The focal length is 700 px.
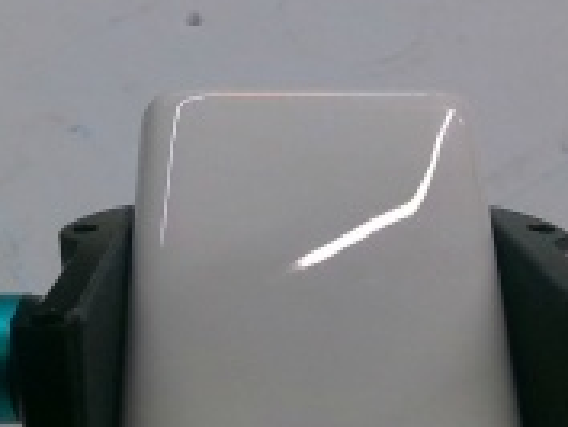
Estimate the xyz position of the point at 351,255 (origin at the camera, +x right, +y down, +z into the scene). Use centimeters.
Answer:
(0.8, 0.5, 8.0)

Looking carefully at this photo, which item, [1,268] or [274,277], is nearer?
[274,277]

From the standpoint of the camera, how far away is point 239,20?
0.798ft

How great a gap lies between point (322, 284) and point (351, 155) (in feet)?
0.058

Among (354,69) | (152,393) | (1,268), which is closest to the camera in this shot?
(152,393)

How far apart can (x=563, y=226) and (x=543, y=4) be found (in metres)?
0.090

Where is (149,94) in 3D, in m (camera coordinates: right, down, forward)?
(-0.044, -0.038, 0.225)

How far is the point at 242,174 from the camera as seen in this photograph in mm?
84

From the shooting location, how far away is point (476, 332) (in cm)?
8.0

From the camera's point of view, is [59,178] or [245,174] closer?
[245,174]

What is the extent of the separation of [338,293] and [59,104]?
0.170 metres

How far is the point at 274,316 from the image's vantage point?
0.076 meters

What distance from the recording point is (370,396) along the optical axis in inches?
3.00

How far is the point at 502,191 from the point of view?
0.206m

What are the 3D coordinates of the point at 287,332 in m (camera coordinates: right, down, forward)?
(0.000, 0.013, 0.076)

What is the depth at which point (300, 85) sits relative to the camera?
8.95 inches

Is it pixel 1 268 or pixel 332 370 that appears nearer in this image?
pixel 332 370

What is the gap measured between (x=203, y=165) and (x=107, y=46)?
167 millimetres

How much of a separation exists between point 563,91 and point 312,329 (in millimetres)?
180

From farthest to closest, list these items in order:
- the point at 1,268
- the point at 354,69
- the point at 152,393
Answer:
the point at 354,69 → the point at 1,268 → the point at 152,393

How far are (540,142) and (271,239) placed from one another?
15.9 centimetres

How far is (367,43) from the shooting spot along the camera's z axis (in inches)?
9.38

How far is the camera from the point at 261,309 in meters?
0.077
